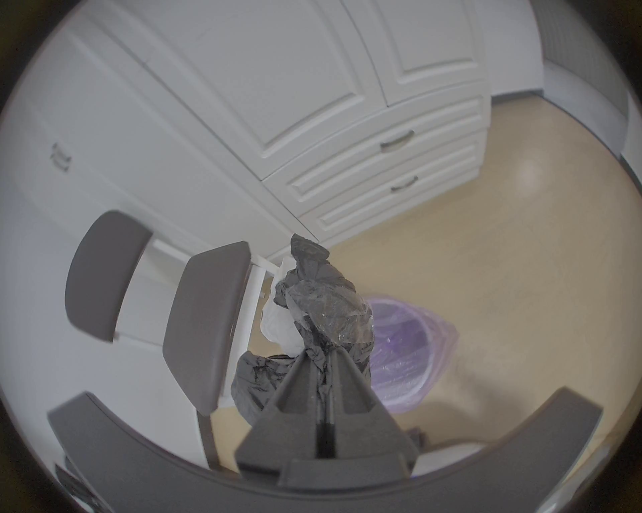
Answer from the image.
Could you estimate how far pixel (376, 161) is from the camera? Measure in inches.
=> Its depth is about 18.6 inches.
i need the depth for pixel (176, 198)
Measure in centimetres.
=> Roughly 41.6 centimetres.
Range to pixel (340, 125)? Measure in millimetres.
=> 370 millimetres, roughly.
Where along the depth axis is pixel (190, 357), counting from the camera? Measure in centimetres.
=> 29.9 centimetres from the camera.
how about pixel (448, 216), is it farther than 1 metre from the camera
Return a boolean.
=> false
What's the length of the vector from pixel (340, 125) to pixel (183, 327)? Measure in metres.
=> The distance is about 0.666 metres.
